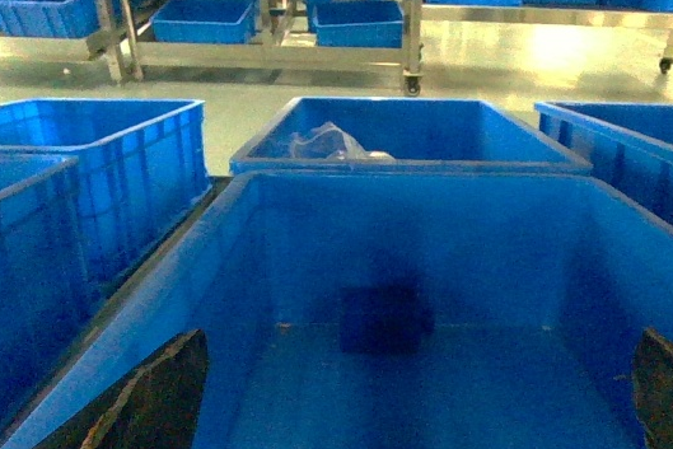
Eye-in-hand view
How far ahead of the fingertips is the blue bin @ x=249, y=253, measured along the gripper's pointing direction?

The blue bin @ x=249, y=253 is 0.285 meters ahead.

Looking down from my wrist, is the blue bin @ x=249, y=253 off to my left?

Yes.

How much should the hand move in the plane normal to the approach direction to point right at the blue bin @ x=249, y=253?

It's 0.110 meters left and 0.156 meters down in the gripper's frame.

